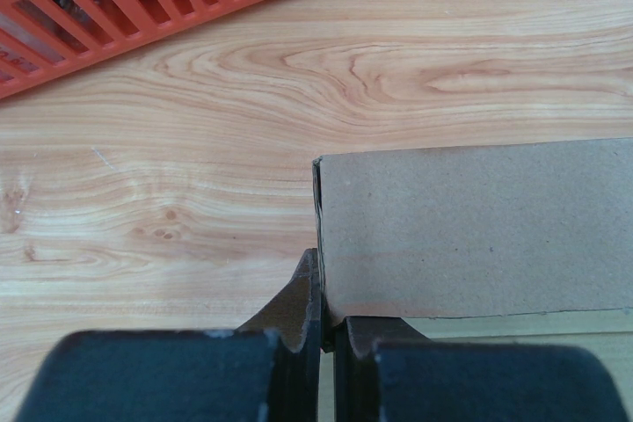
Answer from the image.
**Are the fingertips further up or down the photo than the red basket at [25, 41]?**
down

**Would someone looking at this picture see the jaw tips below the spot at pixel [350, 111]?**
yes

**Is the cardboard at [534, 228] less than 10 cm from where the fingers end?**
yes

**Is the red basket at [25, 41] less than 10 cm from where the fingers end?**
no

